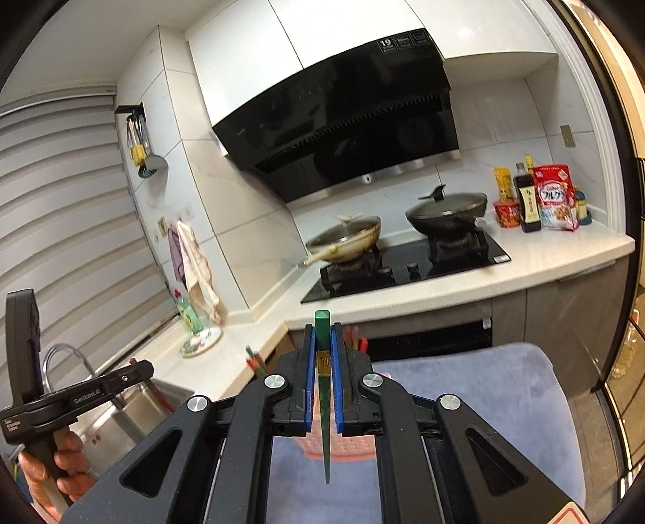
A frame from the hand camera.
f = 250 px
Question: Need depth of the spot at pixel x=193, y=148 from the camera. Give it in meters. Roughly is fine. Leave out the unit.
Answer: 0.78

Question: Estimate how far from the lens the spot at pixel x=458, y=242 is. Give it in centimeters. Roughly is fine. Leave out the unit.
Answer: 83

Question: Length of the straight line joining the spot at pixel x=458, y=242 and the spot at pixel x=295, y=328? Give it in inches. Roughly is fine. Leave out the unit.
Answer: 26

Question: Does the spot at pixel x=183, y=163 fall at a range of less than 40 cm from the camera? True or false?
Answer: false

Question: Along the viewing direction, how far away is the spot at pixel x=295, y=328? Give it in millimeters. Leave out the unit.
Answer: 853

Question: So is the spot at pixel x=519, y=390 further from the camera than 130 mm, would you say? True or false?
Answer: true

